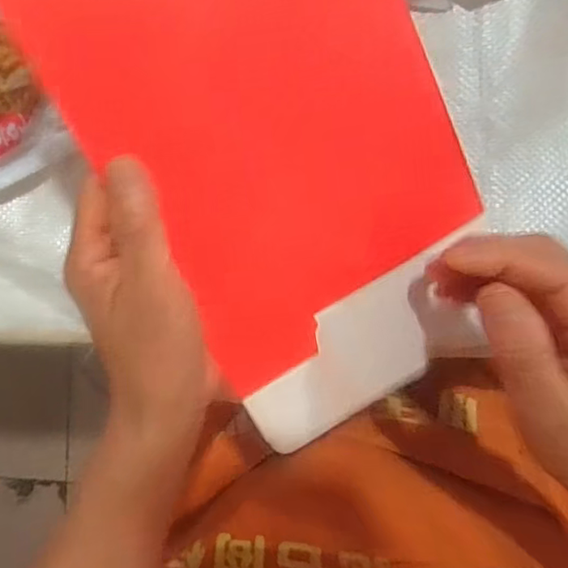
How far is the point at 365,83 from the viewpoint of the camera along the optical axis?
23.8 cm

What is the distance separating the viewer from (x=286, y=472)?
40.0 centimetres

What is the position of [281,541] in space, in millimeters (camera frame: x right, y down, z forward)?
(-5, 155, 376)

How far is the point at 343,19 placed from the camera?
0.22 meters

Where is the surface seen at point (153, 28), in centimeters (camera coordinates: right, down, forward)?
(-4.9, -9.6, 19.9)

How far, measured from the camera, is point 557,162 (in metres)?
0.37

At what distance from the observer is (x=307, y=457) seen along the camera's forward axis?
1.338 ft

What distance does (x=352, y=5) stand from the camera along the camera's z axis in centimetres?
22.2

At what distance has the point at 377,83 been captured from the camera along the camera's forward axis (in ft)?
0.78

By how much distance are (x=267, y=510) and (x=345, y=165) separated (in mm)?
238

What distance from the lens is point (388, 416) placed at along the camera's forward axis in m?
0.46

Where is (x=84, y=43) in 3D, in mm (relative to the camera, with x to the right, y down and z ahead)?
(-73, -88, 191)

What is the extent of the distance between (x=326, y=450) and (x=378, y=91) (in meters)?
0.25

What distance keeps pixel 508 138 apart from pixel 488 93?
31mm

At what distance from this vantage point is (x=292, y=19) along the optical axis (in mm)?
219

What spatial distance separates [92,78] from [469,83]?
0.845 feet
